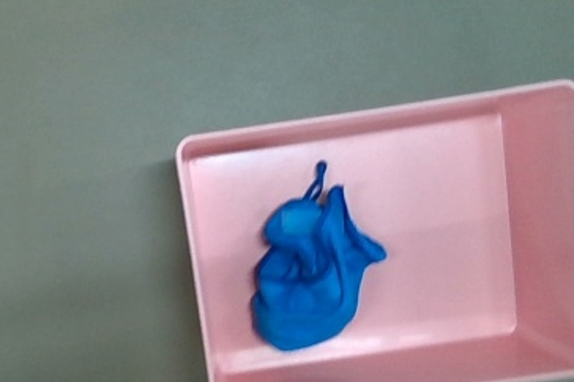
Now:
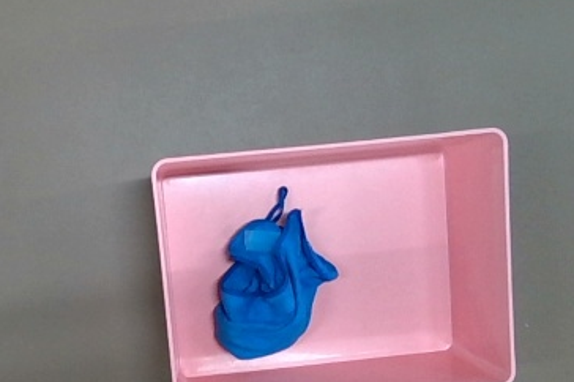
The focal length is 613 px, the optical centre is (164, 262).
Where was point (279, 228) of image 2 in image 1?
[320, 206]
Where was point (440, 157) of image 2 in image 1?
[498, 118]
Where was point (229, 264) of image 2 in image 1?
[265, 249]
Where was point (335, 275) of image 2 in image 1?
[383, 256]
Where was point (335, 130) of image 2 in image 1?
[377, 95]
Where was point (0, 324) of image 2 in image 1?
[22, 324]
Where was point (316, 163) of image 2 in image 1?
[357, 133]
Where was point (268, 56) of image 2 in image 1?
[299, 16]
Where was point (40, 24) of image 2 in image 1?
out of view
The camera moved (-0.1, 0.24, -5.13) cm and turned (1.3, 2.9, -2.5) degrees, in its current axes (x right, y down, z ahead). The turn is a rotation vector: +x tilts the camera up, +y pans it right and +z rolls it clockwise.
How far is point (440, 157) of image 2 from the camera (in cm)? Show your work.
Same point in image 1: (498, 118)
Lens distortion: small
With the camera's turn undone = (498, 118) rotated by (-1.3, -2.9, 2.5) degrees = (463, 150)
Disparity in x = 463 - 440 = 23 px
Pixels from centre = 463 - 164 = 299 px
Depth = (focal length * move right - pixels from centre * move ahead) / disparity = (613 * (-0.1) - 299 * (-5.13)) / 23 = (-61.3 - (-1533.87)) / 23 = 1472.57 / 23 = 64.0 cm
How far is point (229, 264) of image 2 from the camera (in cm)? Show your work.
Same point in image 1: (265, 249)
Lens distortion: small
With the camera's turn undone = (265, 249) rotated by (-1.3, -2.9, 2.5) degrees = (234, 267)
Disparity in x = 234 - 229 = 5 px, too small to triangulate
Estimated depth ≈ 64.6 cm
